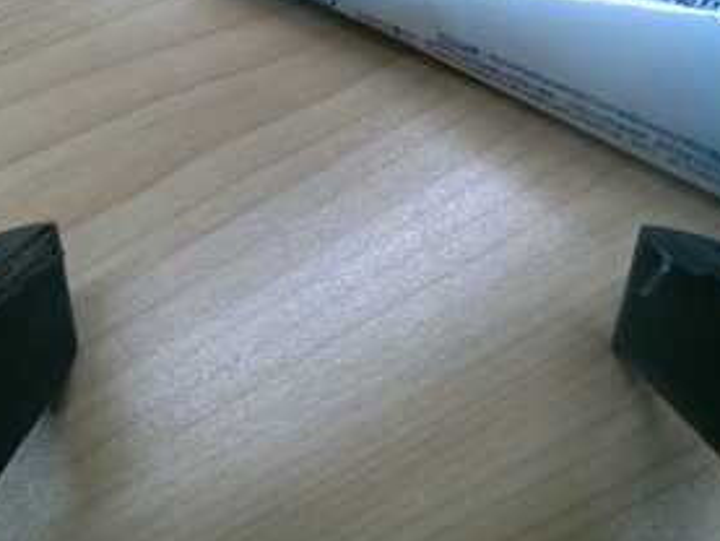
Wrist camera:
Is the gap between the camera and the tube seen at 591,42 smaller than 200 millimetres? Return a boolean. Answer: True
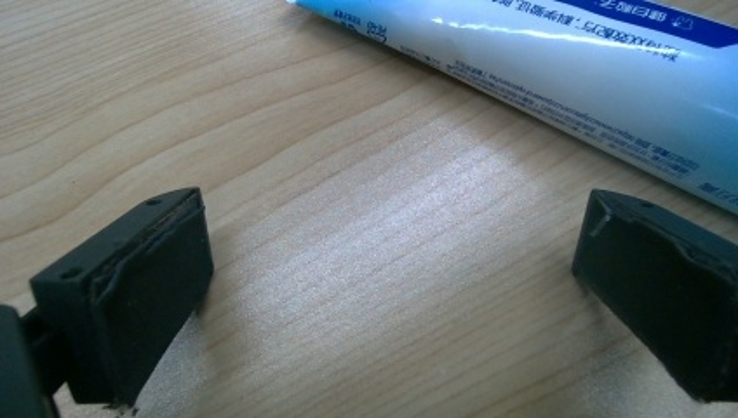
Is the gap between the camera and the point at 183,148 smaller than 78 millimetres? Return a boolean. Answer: False
